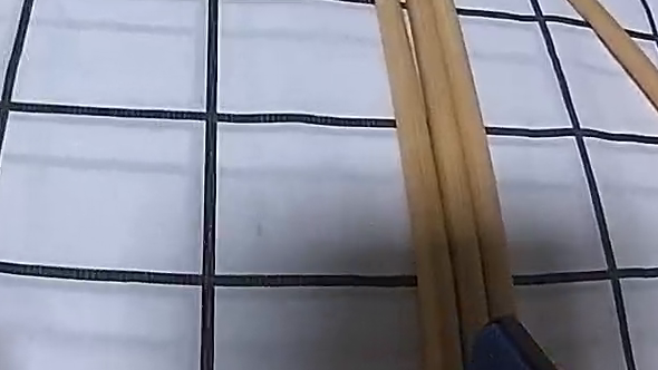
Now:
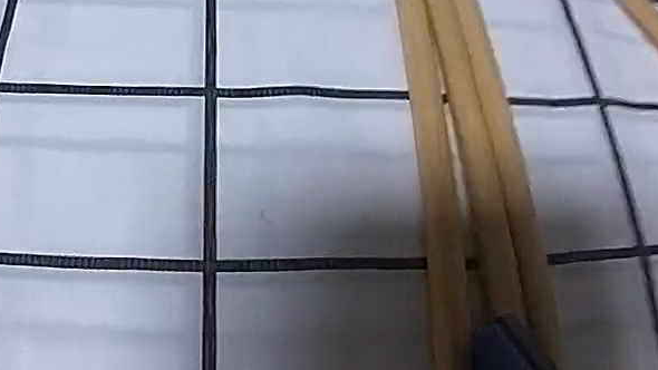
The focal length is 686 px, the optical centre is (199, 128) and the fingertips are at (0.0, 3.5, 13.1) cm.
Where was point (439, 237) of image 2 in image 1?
[429, 257]
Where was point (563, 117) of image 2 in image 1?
[543, 146]
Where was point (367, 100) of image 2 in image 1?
[358, 128]
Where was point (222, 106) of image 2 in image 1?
[222, 130]
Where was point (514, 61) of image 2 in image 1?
[497, 93]
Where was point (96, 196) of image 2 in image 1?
[101, 212]
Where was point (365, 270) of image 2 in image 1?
[356, 287]
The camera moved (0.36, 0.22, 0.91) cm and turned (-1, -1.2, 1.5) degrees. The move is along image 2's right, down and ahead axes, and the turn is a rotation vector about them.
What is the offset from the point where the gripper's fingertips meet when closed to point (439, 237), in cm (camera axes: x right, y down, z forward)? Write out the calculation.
In image 1: (429, 257)
Lens distortion: too large to triangulate
Depth ≈ 12.7 cm
Right of the camera ≈ 4.7 cm
Down from the camera ≈ 2.1 cm
From the fingertips = (right, down, depth) - fingertips = (4.7, 2.1, 12.7) - (0.0, 3.5, 13.1) = (4.7, -1.4, -0.4) cm
Would the fingertips close on that exact spot? maybe
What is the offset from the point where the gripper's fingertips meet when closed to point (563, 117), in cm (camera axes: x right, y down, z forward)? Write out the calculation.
In image 1: (543, 146)
Lens distortion: too large to triangulate
Depth ≈ 14.4 cm
Right of the camera ≈ 8.5 cm
Down from the camera ≈ -0.3 cm
From the fingertips = (right, down, depth) - fingertips = (8.5, -0.3, 14.4) - (0.0, 3.5, 13.1) = (8.5, -3.8, 1.3) cm
Would the fingertips close on that exact spot? no
